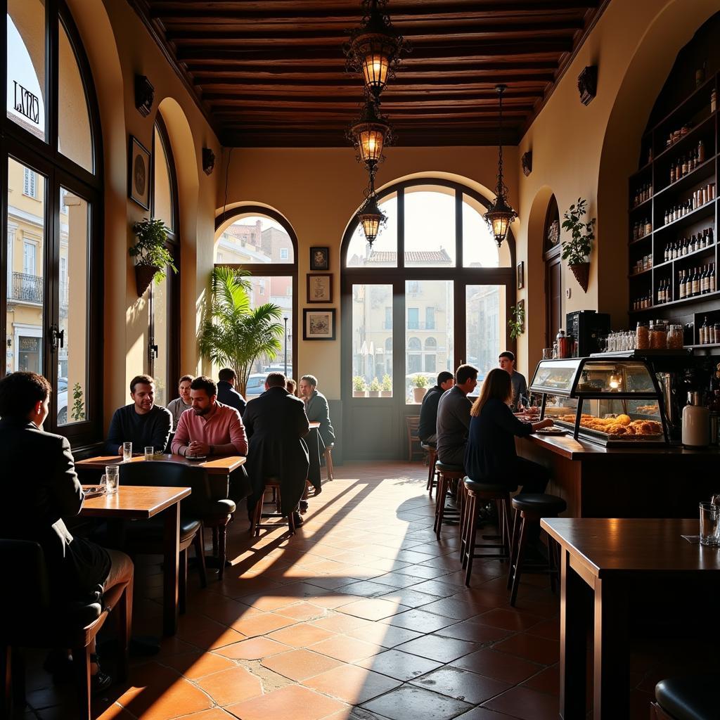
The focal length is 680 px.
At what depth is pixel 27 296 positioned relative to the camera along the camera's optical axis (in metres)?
4.54

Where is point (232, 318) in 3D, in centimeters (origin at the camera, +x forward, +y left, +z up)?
(891, 167, 54)

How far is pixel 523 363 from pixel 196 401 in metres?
5.43

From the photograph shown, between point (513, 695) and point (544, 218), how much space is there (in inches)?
281

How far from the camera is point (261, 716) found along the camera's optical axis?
2.64 metres

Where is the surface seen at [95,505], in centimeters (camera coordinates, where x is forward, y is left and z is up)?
(312, 121, -67)

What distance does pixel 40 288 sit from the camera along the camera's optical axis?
4734mm

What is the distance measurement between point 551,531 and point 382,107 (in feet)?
23.9

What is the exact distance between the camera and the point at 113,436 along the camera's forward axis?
504 centimetres

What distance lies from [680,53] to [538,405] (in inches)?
135

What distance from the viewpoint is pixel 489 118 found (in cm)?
906

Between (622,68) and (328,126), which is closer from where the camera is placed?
(622,68)

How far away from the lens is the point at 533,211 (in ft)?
28.8

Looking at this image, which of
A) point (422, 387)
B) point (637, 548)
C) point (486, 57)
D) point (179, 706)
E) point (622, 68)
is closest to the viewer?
point (637, 548)

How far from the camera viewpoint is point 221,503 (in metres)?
4.38

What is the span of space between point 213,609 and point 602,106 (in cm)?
522

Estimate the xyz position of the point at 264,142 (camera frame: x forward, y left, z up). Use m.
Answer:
(9.59, 1.35, 3.07)

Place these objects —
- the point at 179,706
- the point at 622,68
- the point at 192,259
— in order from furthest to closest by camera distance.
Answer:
the point at 192,259 → the point at 622,68 → the point at 179,706

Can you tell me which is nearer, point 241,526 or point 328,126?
point 241,526

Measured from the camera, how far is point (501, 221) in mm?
7531

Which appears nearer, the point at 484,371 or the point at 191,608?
the point at 191,608

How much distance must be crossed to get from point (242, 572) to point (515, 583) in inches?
71.6

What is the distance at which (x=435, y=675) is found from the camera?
3.01m
